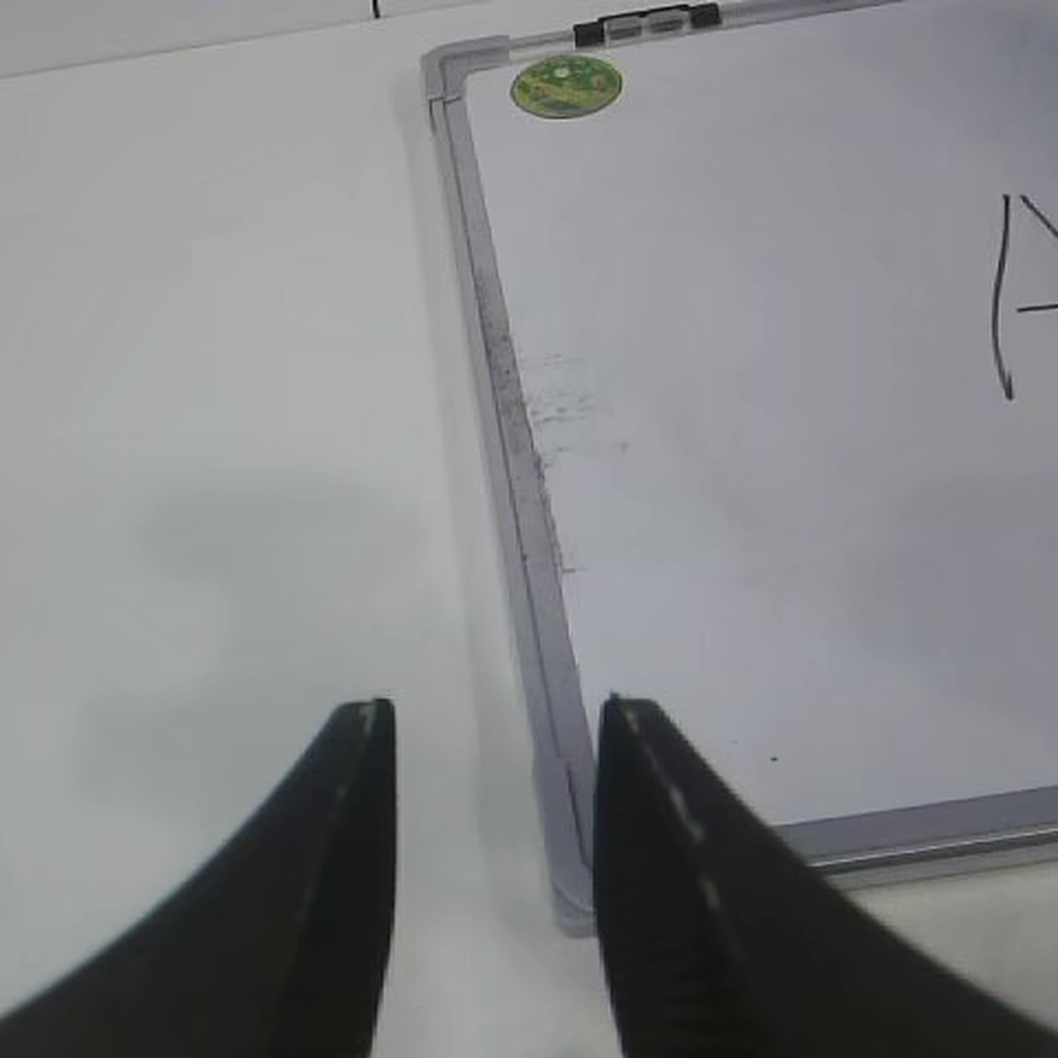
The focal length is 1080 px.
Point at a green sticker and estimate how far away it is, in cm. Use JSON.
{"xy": [565, 87], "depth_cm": 55.6}
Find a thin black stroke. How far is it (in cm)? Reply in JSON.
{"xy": [1030, 203], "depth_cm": 46.2}
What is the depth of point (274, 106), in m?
0.58
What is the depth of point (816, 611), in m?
0.35
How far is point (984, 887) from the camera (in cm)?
29.5
